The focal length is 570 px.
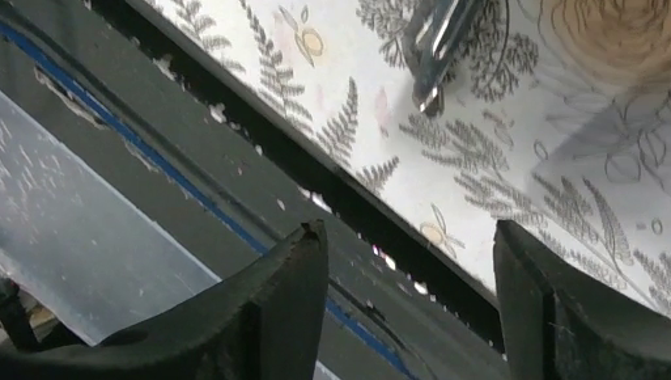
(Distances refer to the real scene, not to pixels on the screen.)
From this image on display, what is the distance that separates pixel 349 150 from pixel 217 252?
0.442 ft

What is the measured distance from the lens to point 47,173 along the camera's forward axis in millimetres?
372

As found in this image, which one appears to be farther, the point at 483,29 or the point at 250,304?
the point at 483,29

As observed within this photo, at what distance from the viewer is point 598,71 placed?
0.384ft

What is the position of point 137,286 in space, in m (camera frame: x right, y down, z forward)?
(-0.135, 0.066, 0.418)

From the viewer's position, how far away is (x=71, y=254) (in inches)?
18.36

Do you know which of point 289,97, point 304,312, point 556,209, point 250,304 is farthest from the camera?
point 289,97

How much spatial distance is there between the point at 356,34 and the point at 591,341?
0.11 meters

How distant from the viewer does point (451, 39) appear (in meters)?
0.13

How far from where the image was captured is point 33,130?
335 millimetres

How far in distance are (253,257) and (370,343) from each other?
0.225ft

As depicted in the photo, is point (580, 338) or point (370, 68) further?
point (370, 68)

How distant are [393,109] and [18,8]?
0.19 meters

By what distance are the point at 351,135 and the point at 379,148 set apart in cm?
1.1

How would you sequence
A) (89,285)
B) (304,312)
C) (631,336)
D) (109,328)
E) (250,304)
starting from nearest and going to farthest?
1. (631,336)
2. (250,304)
3. (304,312)
4. (89,285)
5. (109,328)

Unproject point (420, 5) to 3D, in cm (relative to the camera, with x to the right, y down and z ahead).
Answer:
(2.1, -4.5, 13.4)

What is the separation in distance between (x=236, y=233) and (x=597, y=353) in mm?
221

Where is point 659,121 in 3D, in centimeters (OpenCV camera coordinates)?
(7.1, -1.5, 11.5)

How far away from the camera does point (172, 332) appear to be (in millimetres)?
81

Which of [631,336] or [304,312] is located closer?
[631,336]

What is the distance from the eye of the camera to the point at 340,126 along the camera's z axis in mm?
181

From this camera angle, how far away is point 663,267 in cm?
14.0

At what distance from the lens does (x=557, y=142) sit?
13.5cm
